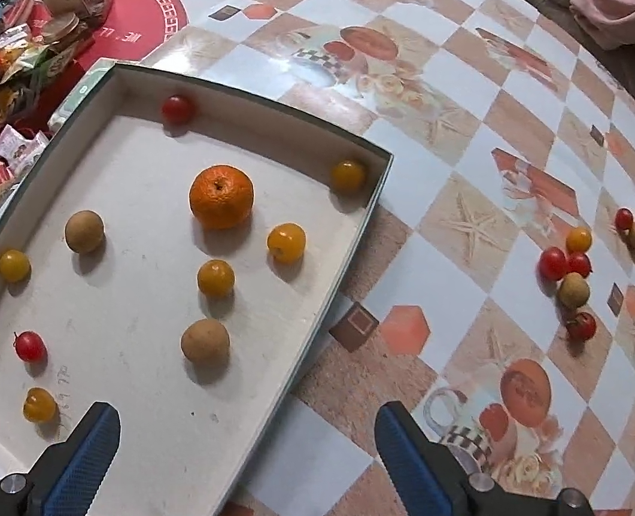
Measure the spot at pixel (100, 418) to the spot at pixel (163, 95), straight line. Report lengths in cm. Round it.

About 23 centimeters.

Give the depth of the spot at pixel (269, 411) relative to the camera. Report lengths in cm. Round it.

About 17 centimeters.

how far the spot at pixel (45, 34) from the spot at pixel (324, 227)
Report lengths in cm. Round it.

About 64 centimeters.

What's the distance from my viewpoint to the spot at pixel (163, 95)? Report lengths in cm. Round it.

About 24 centimeters.

